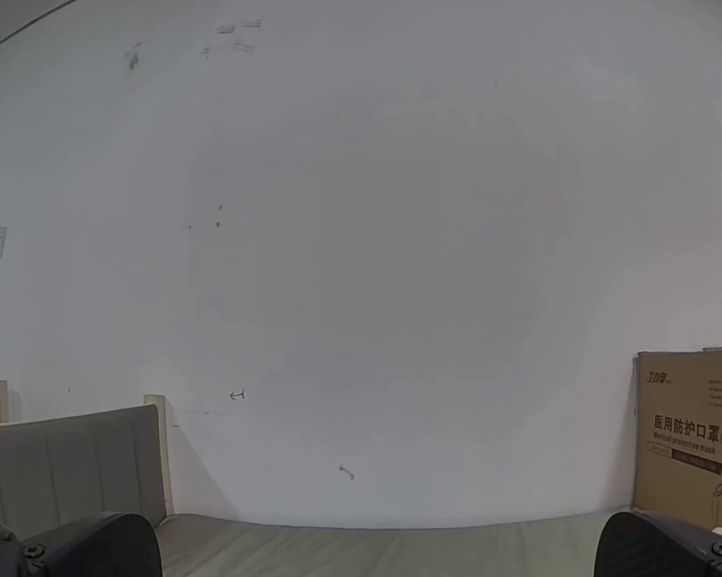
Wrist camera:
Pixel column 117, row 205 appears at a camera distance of 1.29 m.
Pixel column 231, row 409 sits 1.12 m from the camera.
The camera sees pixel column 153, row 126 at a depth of 1.34 m.
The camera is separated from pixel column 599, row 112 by 1.19 m.
